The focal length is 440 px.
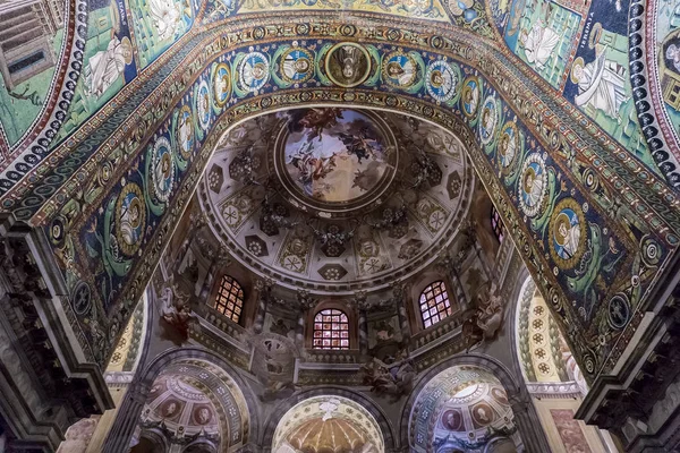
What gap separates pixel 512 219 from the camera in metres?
9.06

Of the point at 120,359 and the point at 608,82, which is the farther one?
the point at 120,359

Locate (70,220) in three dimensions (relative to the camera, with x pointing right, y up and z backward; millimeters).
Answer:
(-3367, 78, -5551)

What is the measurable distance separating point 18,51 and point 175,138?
3188 mm

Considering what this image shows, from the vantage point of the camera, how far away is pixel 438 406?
14.7 m

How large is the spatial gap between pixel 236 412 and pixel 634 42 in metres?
13.8

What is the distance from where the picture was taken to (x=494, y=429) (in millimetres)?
15102

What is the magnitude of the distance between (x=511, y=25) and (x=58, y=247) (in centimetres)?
970

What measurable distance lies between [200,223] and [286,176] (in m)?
4.86

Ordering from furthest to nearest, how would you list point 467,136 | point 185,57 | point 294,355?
point 294,355 > point 467,136 > point 185,57

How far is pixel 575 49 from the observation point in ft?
26.1

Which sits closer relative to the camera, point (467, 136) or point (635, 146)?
point (635, 146)

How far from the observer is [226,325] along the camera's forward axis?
50.6ft

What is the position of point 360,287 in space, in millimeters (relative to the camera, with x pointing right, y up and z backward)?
(899, -2601, -19031)

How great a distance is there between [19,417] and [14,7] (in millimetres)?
5086

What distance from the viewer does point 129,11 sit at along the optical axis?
8.06 metres

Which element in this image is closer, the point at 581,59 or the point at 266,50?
the point at 581,59

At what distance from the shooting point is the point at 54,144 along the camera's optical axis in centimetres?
621

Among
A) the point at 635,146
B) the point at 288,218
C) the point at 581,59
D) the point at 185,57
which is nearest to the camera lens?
the point at 635,146

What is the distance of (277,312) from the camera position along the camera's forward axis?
1761cm

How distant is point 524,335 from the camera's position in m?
12.8

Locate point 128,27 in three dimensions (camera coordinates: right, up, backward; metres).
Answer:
(-3.80, 3.58, -7.98)

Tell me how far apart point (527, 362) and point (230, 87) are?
36.0 ft
